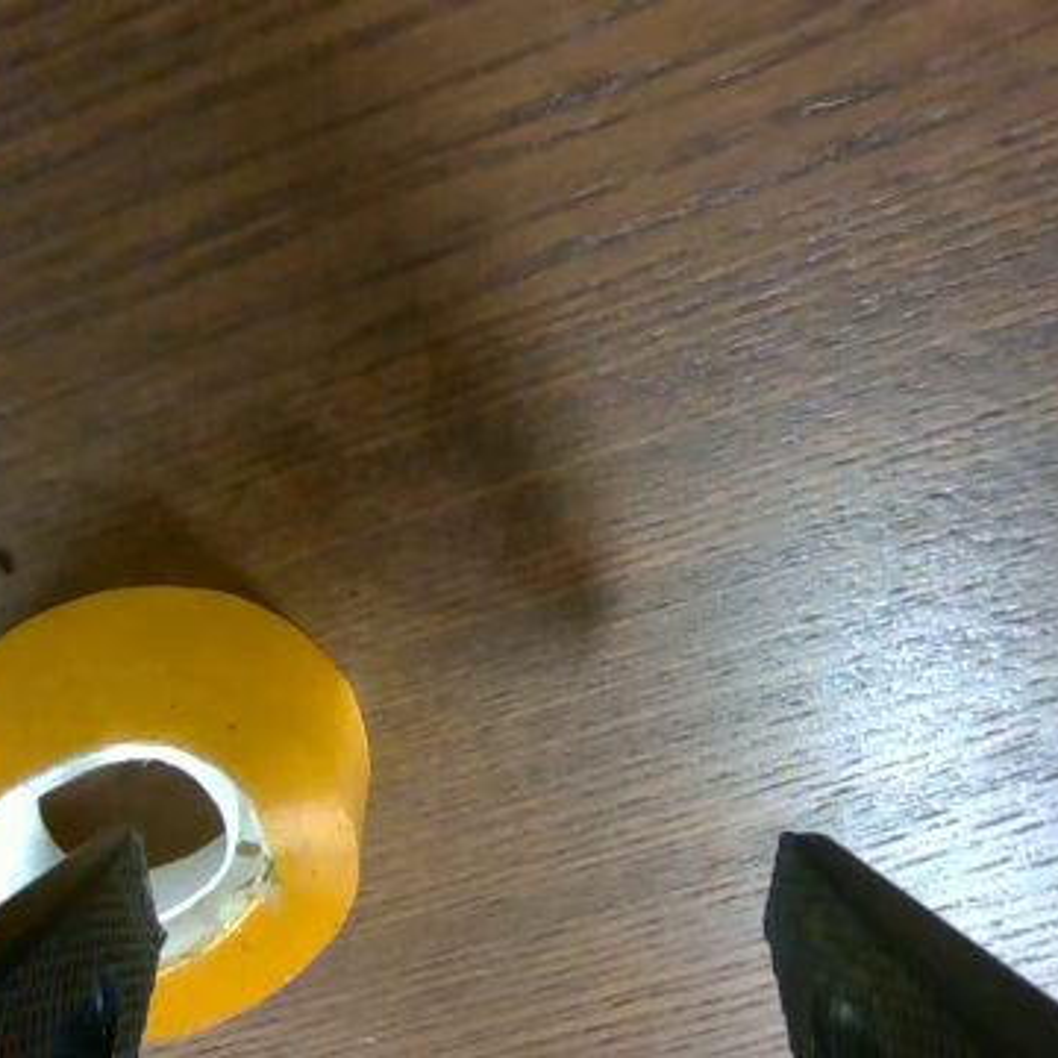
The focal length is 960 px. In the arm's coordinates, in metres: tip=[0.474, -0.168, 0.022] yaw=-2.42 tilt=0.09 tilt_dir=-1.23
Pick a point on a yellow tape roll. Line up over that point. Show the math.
Yellow tape roll: pixel (166, 674)
Spot straight below the gripper: (460, 721)
Error right in the image ≈ -0.031 m
Error up in the image ≈ 0.014 m
Image right, in the arm's axes = (cos(yaw), sin(yaw)) = (cos(-2.42), sin(-2.42)) = (-0.751, -0.661)
Image up, in the arm's axes = (-sin(yaw), cos(yaw)) = (0.661, -0.751)
Move = error right · image right + error up · image up = -0.031 · (-0.751, -0.661) + 0.014 · (0.661, -0.751) = (0.033, 0.010) m
Target = tip + move = (0.474, -0.168) + (0.033, 0.010) = (0.507, -0.158) m
Length of the move = √(0.033² + 0.010²) = 0.034 m
Lined up to begin with (within 0.02 m)? 0.034 ≥ 0.02, so no
